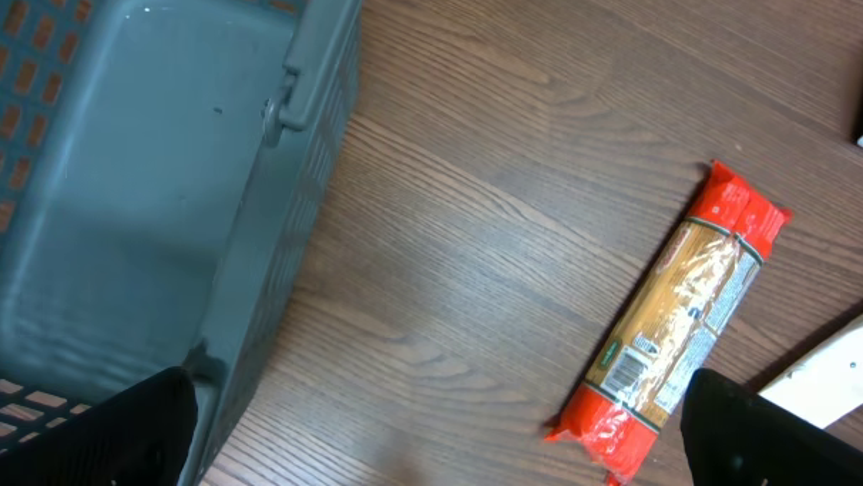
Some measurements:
**Question:** Check the distance from my fingertips to the basket @ (165, 80).
**Answer:** approximately 0.433 metres

